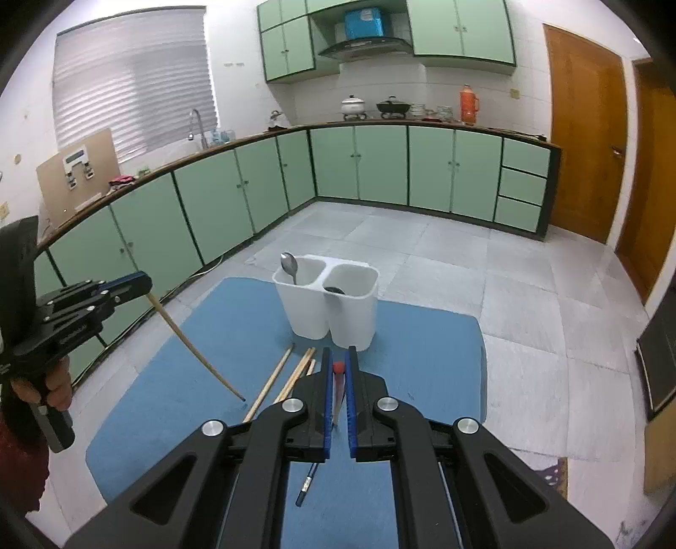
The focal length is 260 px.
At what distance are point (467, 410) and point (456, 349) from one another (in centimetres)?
11.2

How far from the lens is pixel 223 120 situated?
1.84m

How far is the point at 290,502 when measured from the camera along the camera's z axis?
227 millimetres

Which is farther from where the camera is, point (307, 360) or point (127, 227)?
point (127, 227)

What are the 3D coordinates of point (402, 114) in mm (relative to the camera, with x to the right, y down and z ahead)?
(559, -1515, 1853)

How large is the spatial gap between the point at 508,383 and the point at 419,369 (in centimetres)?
73.6

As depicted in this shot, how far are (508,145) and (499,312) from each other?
4.042ft

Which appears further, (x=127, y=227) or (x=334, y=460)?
(x=127, y=227)

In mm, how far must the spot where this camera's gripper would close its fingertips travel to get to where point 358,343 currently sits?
272

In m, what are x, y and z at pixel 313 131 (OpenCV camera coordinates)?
(-0.228, -1.444, 2.087)

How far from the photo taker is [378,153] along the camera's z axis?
1.94 meters

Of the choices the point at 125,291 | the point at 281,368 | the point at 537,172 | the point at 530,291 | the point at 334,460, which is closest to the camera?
the point at 125,291

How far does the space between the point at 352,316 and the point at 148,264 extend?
1.46 meters

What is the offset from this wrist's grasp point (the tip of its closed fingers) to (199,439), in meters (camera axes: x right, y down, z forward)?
(-0.038, 0.004, -0.076)

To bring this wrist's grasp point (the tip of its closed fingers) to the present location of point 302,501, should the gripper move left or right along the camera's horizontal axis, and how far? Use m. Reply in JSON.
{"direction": "left", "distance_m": 0.043}

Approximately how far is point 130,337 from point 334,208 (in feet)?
6.44

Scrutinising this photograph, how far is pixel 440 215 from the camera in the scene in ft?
6.56

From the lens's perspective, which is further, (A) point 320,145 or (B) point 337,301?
(A) point 320,145

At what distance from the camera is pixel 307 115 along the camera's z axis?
2.52m

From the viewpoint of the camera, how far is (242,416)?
0.33 meters

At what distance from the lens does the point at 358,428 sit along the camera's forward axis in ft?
0.22

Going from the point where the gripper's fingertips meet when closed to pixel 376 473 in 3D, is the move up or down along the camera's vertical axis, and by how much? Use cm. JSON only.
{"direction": "down", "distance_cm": 18.7}

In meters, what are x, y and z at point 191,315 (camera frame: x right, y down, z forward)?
(-0.331, 0.063, 0.518)

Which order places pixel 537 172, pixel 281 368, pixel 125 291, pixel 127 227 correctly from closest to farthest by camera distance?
pixel 125 291
pixel 281 368
pixel 127 227
pixel 537 172

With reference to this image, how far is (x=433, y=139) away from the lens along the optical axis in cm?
163.7

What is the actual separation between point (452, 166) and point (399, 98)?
0.98 metres

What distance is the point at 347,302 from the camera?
33.6 centimetres
